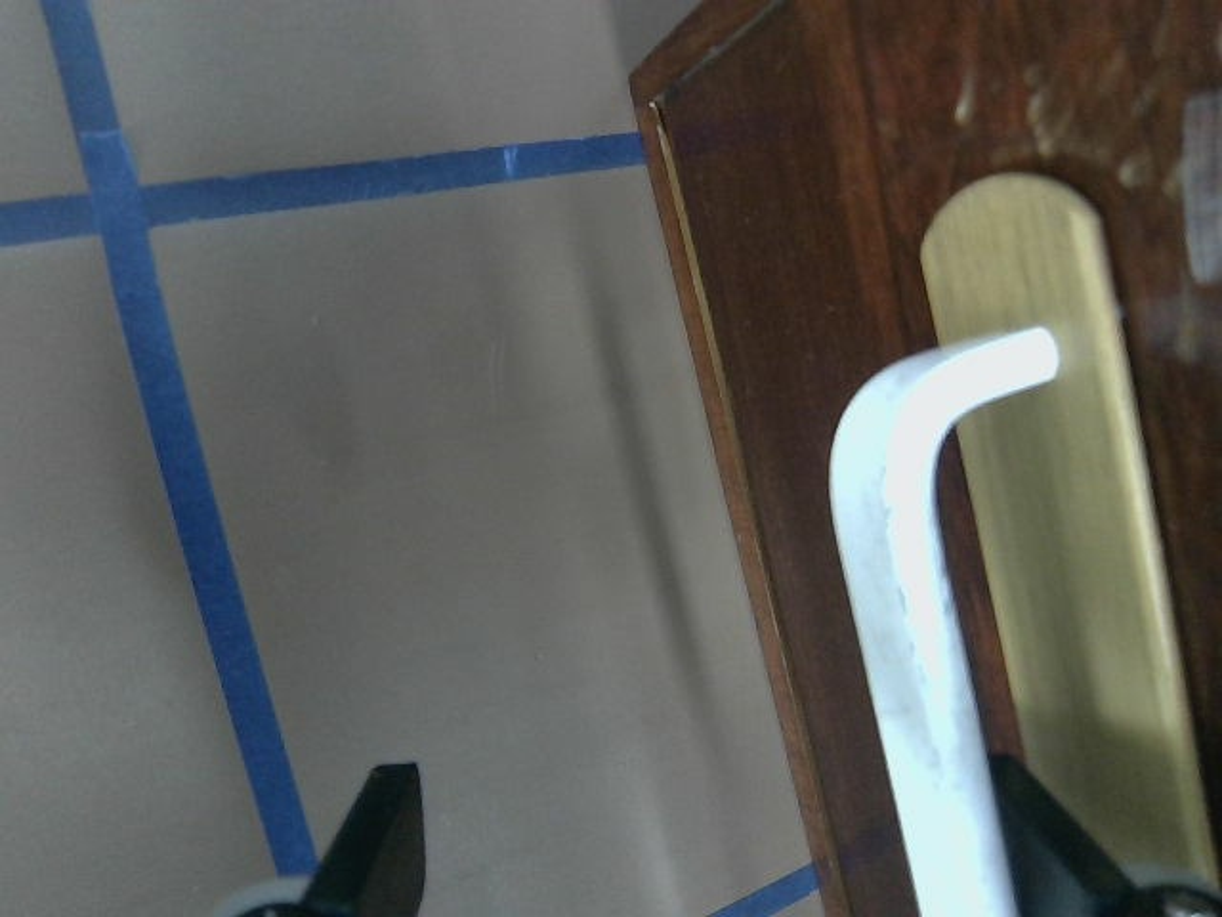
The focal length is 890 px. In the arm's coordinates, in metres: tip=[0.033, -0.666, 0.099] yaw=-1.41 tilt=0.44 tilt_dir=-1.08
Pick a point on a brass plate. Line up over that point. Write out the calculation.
Brass plate: pixel (1012, 253)
Going straight down, the gripper lands at: (518, 672)
Error right in the image ≈ 0.040 m
Error up in the image ≈ 0.089 m
Image right, in the arm's axes = (cos(yaw), sin(yaw)) = (cos(-1.41), sin(-1.41)) = (0.160, -0.987)
Image up, in the arm's axes = (-sin(yaw), cos(yaw)) = (0.987, 0.160)
Move = error right · image right + error up · image up = 0.040 · (0.160, -0.987) + 0.089 · (0.987, 0.160) = (0.094, -0.025) m
Target = tip + move = (0.033, -0.666) + (0.094, -0.025) = (0.127, -0.691) m
Distance to move = √(0.094² + (-0.025)²) = 0.097 m
Already lined up (within 0.02 m)? 0.097 ≥ 0.02, so no
